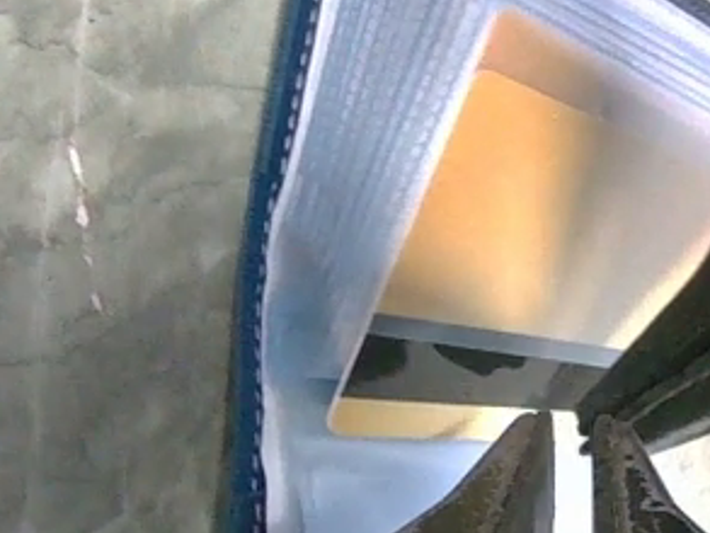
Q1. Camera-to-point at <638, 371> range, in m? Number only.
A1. 0.142

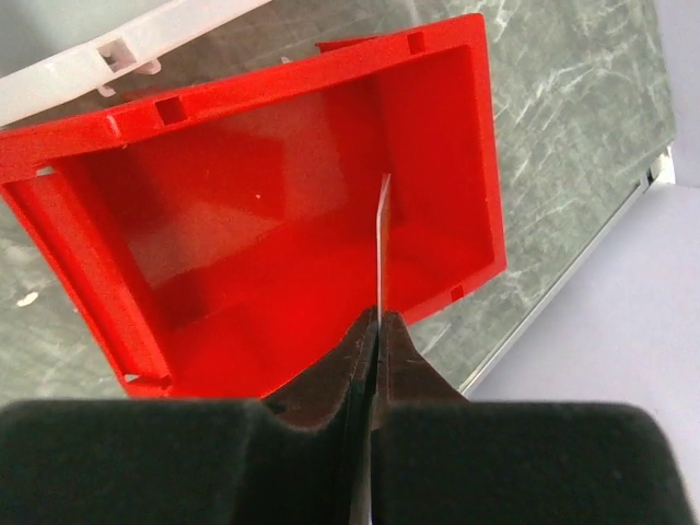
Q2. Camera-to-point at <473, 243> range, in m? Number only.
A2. 0.235

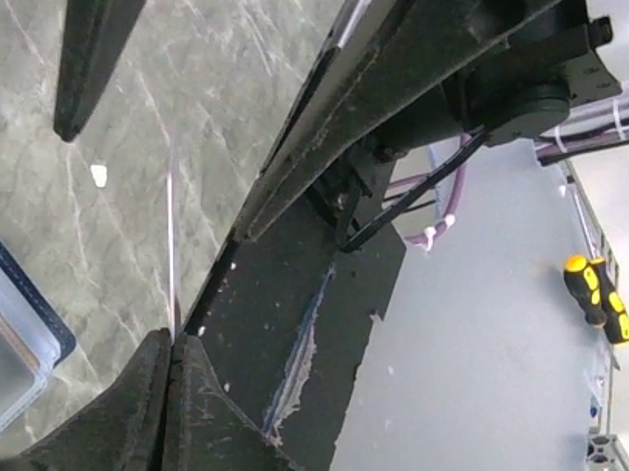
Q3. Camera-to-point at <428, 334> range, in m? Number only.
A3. 0.480

